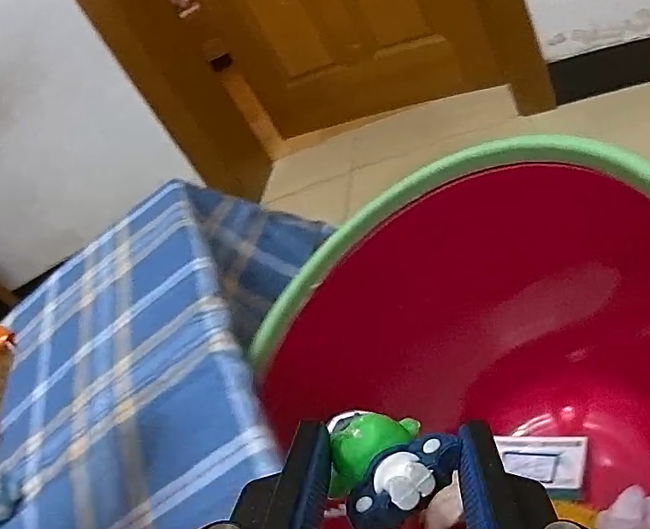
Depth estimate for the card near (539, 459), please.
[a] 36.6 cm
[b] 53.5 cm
a

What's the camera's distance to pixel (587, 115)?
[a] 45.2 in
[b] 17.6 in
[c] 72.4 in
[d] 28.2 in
a

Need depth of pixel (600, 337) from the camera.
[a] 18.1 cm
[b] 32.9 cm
b

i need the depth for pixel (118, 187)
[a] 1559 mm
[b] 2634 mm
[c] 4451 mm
a

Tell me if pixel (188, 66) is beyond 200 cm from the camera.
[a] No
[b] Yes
a

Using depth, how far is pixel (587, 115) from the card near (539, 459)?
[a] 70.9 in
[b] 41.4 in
b

